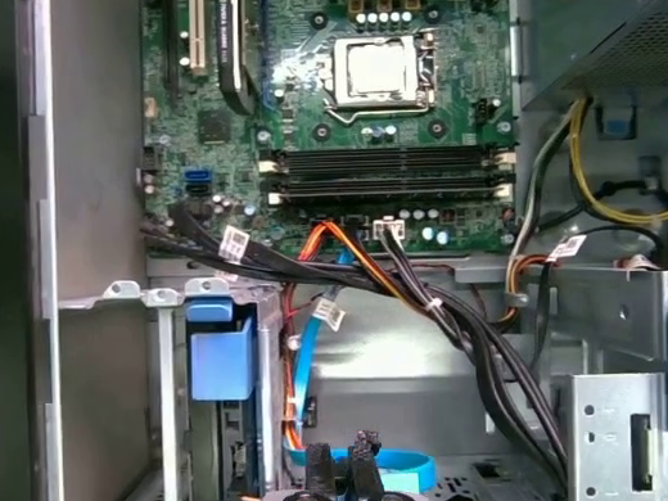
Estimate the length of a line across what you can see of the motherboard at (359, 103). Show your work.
Actual size ≈ 24.1 cm
Opposite edges: (144, 103), (511, 103)
Size in pixels = 511 - 144 = 367 px
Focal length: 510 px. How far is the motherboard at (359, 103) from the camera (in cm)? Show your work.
Distance from the camera = focal length * actual size / size in pixels = 510 * 24.1 / 367 = 33.5 cm
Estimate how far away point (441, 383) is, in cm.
34.7
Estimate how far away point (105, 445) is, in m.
0.273
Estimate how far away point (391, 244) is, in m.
0.292
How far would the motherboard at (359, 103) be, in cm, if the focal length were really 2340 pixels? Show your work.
Distance from the camera = focal length * actual size / size in pixels = 2340 * 24.1 / 367 = 153.7 cm
